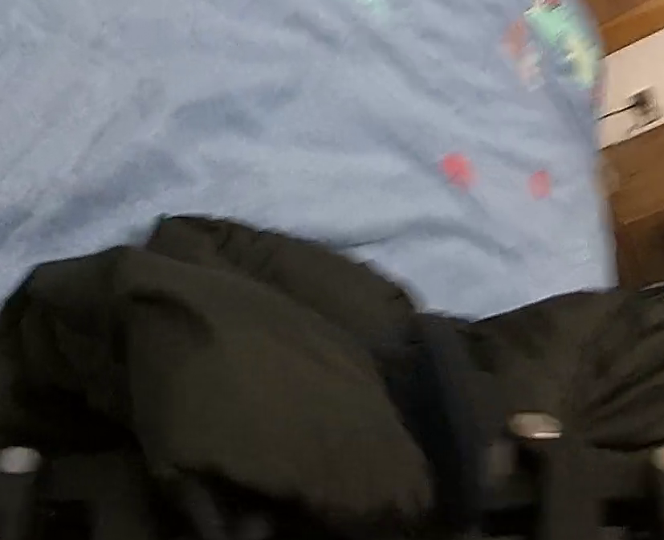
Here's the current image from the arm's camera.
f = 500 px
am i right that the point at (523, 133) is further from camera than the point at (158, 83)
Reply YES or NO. YES.
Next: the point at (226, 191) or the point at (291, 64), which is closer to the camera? point at (226, 191)
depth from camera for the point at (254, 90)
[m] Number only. 0.254
